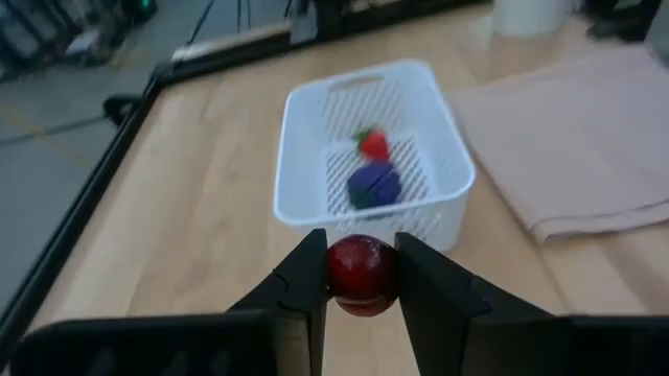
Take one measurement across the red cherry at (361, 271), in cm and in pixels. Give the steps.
Actual span: about 2.2 cm
Edges: (361, 235), (363, 315)
Span in pixels = sqrt((363 - 361)^2 + (315 - 235)^2) = 80 px
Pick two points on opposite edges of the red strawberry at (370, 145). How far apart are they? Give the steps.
Actual span: about 3.1 cm
Edges: (358, 148), (387, 143)
Span in pixels = sqrt((387 - 358)^2 + (148 - 143)^2) = 29 px
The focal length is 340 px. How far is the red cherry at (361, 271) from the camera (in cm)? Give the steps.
Distance = focal length * actual span / span in pixels = 340 * 2.2 / 80 = 9.4 cm
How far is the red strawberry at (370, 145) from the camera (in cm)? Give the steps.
Distance = focal length * actual span / span in pixels = 340 * 3.1 / 29 = 36.3 cm
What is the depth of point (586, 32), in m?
0.450
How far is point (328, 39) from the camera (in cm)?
61.2
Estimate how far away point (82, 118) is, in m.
2.482
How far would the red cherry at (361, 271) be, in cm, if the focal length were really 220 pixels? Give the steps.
Distance = focal length * actual span / span in pixels = 220 * 2.2 / 80 = 6.1 cm
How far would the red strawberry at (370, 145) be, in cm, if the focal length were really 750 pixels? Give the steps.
Distance = focal length * actual span / span in pixels = 750 * 3.1 / 29 = 80.2 cm
